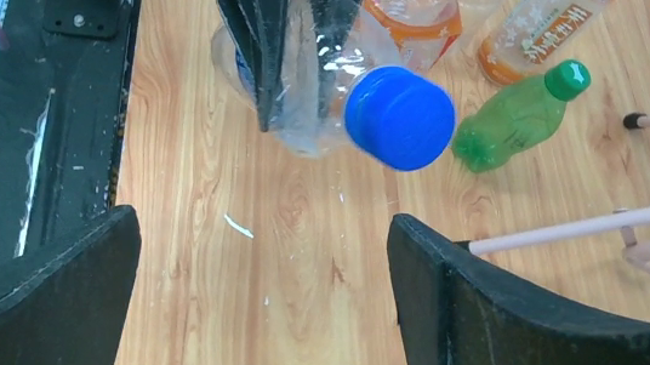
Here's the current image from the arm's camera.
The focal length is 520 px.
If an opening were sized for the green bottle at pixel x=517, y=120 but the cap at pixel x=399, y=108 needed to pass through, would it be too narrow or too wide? too wide
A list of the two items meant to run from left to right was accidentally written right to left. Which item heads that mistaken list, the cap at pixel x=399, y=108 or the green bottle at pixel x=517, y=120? the green bottle
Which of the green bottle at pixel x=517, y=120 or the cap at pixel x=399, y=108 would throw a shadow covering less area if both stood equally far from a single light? the cap
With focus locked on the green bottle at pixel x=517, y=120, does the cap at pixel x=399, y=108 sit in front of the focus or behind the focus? in front of the focus
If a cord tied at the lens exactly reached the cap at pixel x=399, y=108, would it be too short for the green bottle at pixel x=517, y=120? yes
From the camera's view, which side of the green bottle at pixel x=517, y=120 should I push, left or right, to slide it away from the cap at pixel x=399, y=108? left
